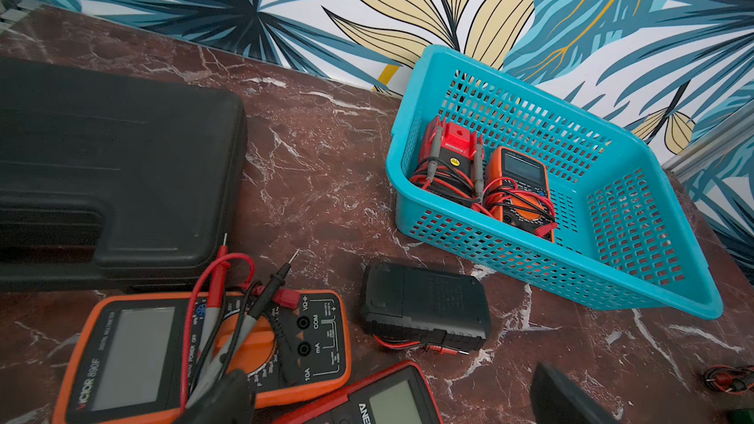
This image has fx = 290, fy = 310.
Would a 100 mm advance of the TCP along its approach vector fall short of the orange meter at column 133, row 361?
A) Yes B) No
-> B
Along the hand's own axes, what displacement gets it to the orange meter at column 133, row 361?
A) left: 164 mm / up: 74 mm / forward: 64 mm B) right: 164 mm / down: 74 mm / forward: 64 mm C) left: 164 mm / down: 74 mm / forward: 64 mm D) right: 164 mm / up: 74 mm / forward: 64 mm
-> C
